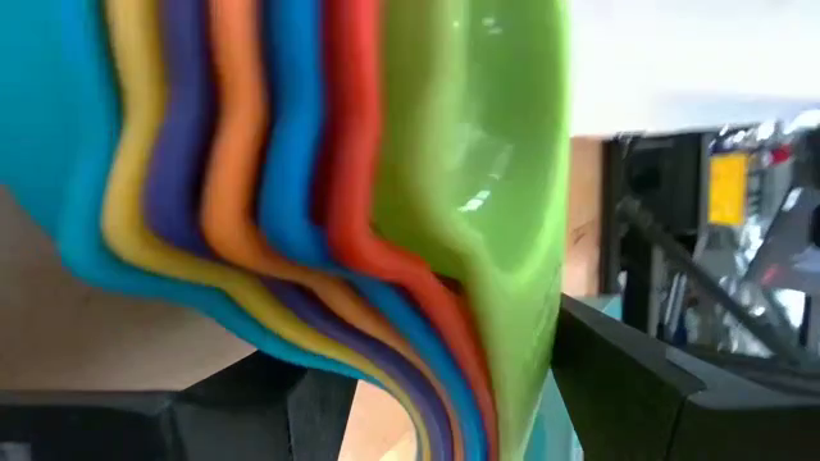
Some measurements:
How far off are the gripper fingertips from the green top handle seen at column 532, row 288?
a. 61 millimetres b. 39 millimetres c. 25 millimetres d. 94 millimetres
b
